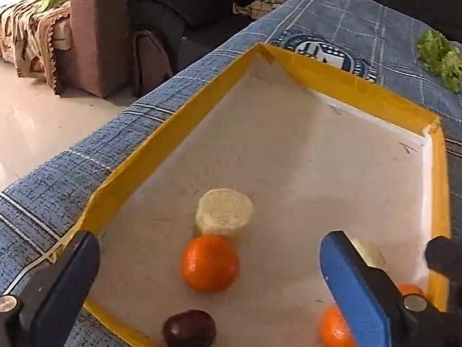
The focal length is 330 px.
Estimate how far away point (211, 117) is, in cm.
31.1
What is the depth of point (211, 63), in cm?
39.2
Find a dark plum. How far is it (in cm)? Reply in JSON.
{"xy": [189, 332], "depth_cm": 15.6}
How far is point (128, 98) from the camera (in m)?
1.591
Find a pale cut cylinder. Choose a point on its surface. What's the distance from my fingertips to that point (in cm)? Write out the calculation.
Where the fingertips would meet: at (209, 231), depth ≈ 13.1 cm
Pale cut cylinder: at (224, 212), depth ≈ 20.6 cm
Ahead = object depth - fingertip depth = 20.6 - 13.1 = 7.5 cm
Right of the fingertips ≈ 0.9 cm
Down from the fingertips ≈ 0.8 cm
Total distance = √(ahead² + right² + down²) = √(7.5² + 0.9² + 0.8²) = 7.6 cm
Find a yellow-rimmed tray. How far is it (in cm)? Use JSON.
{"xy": [159, 133], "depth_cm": 24.0}
